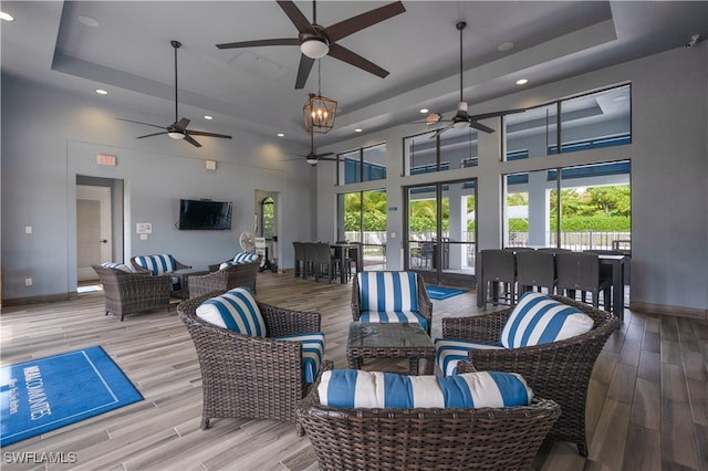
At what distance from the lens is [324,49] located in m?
2.90

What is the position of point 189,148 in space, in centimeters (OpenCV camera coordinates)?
(-384, -203, 766)

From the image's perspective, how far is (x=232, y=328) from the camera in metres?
2.06

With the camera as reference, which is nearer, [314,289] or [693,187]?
[693,187]

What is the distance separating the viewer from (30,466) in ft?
5.88

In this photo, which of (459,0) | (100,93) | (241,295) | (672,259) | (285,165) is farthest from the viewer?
(285,165)

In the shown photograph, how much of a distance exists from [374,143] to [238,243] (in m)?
4.54

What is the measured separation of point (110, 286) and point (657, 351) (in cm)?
678

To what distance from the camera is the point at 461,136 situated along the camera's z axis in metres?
8.70

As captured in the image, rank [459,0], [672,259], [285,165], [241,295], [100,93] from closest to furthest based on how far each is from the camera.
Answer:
[241,295] < [459,0] < [672,259] < [100,93] < [285,165]

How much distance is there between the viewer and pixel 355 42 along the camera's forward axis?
5.00 metres

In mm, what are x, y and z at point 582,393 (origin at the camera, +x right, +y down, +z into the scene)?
(1245, 859, 1783)

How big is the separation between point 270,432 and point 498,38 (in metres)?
5.81

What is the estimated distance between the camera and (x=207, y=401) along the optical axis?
81.9 inches

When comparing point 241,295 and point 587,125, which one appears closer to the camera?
point 241,295

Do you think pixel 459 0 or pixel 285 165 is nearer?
pixel 459 0

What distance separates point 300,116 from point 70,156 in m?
4.82

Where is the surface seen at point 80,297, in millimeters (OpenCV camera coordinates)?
(-5180, 1183, 6191)

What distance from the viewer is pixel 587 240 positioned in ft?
25.9

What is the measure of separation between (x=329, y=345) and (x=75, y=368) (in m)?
2.36

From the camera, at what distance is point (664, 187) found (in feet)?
16.0

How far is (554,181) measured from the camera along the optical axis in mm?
6676

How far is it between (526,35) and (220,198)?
281 inches
